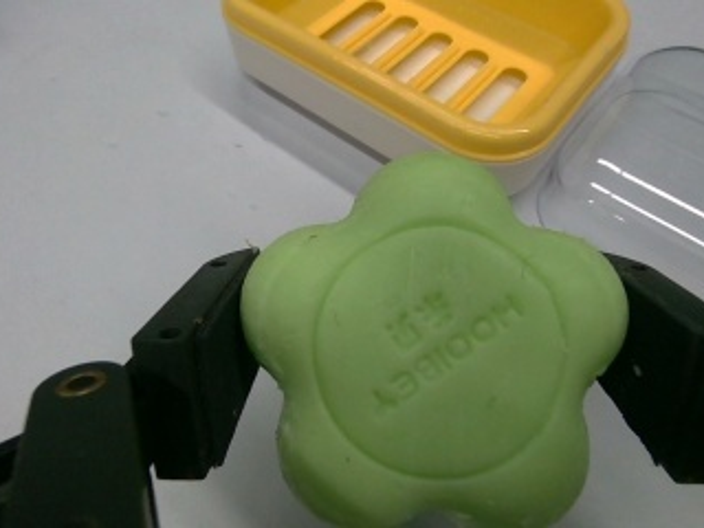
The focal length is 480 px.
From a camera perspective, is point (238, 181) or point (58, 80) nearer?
point (238, 181)

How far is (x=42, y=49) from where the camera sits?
21.4 centimetres

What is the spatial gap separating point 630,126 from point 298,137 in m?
0.128

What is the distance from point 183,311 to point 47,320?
0.102 meters

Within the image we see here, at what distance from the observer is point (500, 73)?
0.607 ft

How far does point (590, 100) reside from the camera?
0.151 metres

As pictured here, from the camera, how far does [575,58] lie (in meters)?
0.173

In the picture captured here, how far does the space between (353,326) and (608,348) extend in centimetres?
3.8

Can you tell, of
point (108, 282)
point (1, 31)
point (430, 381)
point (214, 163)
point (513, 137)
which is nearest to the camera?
point (430, 381)

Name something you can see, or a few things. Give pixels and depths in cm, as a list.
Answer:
- green flower-shaped soap [432,372]: 6.5 cm

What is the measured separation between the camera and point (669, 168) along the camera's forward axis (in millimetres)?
167

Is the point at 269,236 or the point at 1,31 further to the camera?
the point at 1,31

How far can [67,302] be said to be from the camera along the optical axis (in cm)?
15.3

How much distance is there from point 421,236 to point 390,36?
16.3cm

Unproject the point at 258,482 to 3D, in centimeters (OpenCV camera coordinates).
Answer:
(-2.4, 5.7, 12.5)

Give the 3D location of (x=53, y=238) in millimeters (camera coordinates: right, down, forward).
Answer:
(-99, -8, 165)

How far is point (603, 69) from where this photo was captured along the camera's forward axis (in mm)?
150

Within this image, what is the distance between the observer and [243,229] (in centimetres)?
16.4
